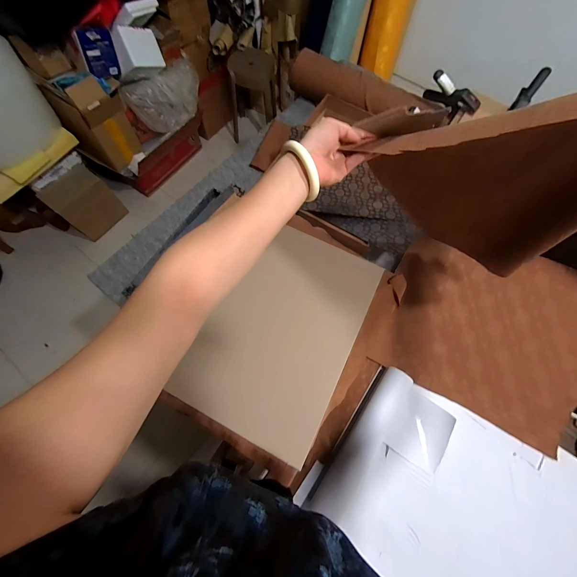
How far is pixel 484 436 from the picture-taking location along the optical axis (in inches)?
26.31

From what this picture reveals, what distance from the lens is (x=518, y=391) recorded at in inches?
27.00

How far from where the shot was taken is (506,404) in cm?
68.6

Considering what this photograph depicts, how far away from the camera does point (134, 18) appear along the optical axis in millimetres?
1213

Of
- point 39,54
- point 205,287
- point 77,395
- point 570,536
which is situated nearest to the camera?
point 77,395

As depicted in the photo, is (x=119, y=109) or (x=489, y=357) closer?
(x=489, y=357)

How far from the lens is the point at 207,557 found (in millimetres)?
171

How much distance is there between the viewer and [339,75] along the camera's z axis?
937 mm

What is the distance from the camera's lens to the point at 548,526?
60.8cm

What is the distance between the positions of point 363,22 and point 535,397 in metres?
1.83

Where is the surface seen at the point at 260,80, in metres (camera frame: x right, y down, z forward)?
(-0.178, -1.347, 1.762)

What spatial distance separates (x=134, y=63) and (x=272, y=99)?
35.53 inches

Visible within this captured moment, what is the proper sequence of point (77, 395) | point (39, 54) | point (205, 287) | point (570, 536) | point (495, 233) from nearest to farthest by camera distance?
1. point (77, 395)
2. point (205, 287)
3. point (495, 233)
4. point (570, 536)
5. point (39, 54)

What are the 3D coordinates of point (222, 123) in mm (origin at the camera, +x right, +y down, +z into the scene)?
(-481, -1201, 1975)

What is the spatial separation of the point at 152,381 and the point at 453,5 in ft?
8.26

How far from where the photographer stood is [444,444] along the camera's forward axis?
0.63 metres

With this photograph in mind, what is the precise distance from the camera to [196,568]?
160 mm

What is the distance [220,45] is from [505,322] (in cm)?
202.9

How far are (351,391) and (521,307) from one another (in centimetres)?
49.1

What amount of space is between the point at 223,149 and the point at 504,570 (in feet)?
8.09

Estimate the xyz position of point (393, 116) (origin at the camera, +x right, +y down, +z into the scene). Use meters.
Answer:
(0.119, -0.195, 0.307)

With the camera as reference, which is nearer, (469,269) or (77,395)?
(77,395)
